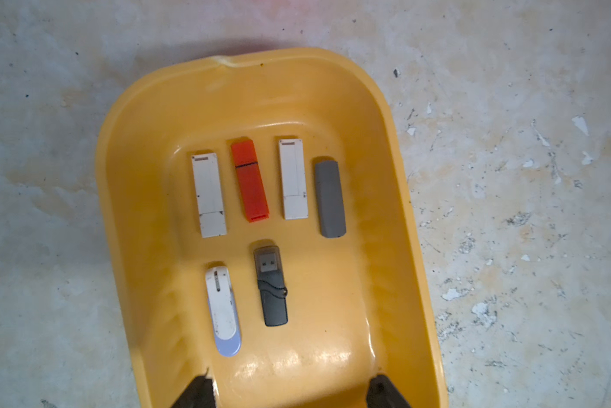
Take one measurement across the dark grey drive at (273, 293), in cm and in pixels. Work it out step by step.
Physical span ≈ 5.5 cm
Edge pixels: (265, 247), (279, 325)
Apparent span = sqrt((279 - 265)^2 + (325 - 247)^2) = 79 px
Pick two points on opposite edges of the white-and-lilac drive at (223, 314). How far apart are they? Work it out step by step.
Physical span ≈ 6.0 cm
Edge pixels: (215, 267), (231, 356)
Apparent span = sqrt((231 - 215)^2 + (356 - 267)^2) = 90 px
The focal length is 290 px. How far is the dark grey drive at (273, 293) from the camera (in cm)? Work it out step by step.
Distance from the camera = focal length * physical span / apparent span = 290 * 5.5 / 79 = 20.2 cm
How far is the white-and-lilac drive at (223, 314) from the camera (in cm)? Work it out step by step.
Distance from the camera = focal length * physical span / apparent span = 290 * 6.0 / 90 = 19.3 cm
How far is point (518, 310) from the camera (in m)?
0.244
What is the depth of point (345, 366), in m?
0.223
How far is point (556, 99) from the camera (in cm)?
25.4
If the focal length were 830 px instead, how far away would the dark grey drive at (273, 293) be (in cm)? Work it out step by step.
Distance from the camera = focal length * physical span / apparent span = 830 * 5.5 / 79 = 57.8 cm
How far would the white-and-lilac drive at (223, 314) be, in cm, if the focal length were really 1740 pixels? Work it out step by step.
Distance from the camera = focal length * physical span / apparent span = 1740 * 6.0 / 90 = 116.0 cm
